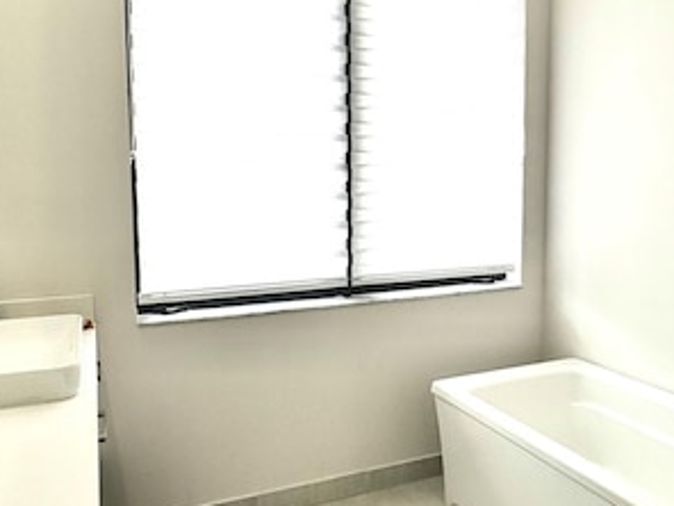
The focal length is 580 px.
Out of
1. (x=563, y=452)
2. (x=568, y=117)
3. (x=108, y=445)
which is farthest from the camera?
(x=568, y=117)

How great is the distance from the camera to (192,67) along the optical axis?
2117mm

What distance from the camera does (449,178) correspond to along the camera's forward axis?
2650mm

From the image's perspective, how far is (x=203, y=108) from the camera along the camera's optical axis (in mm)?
2156

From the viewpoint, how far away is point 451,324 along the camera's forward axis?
271 cm

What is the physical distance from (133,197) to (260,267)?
564 millimetres

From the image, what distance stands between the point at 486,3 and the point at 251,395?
2.01 m

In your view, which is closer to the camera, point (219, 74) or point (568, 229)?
point (219, 74)

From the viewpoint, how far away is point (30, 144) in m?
1.95

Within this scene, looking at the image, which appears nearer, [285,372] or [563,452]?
[563,452]

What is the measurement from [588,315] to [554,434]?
1.80ft

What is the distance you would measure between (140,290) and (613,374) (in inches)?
78.6

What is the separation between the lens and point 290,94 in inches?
89.8

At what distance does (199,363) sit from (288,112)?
104cm

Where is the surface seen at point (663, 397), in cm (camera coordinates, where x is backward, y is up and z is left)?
(-230, -55, -126)

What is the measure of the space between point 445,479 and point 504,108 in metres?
1.68

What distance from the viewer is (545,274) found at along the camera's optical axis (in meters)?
2.89

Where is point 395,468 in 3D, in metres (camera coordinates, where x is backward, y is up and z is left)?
(-2.65, -0.95, -0.26)

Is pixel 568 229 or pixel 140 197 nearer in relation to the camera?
pixel 140 197

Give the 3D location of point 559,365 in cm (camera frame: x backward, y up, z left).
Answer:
(-266, -50, -100)

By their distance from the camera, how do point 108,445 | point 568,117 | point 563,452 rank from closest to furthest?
point 563,452 → point 108,445 → point 568,117

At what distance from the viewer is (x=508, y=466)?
205 centimetres

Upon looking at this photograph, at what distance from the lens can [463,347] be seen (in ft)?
9.04
